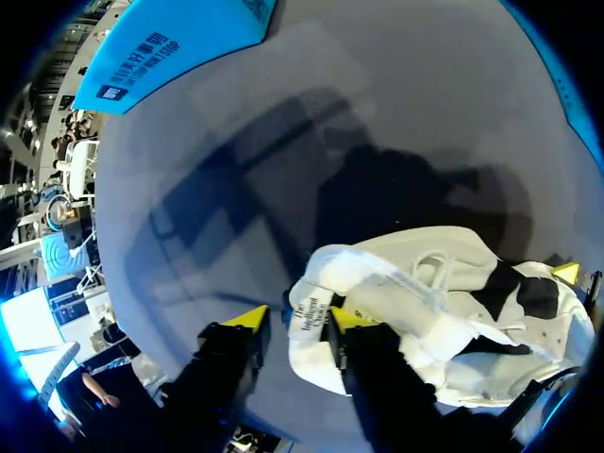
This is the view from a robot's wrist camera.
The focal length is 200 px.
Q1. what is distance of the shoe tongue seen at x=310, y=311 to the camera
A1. I'd say 9.6cm.

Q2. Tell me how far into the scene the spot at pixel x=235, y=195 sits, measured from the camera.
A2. The depth is 17.1cm.

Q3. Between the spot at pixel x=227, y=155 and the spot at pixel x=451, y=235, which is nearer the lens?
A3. Pretty sure it's the spot at pixel x=451, y=235.

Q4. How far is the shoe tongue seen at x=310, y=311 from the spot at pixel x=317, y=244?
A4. They're about 6.7cm apart.

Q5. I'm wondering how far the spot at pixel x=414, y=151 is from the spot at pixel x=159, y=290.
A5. Just about 36.6cm.

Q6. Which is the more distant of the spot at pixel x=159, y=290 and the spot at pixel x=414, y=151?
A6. It would be the spot at pixel x=159, y=290.

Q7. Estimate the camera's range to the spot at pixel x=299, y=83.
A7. The camera is 13.6cm from the spot at pixel x=299, y=83.

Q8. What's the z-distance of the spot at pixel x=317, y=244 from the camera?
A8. It's 15.5cm away.

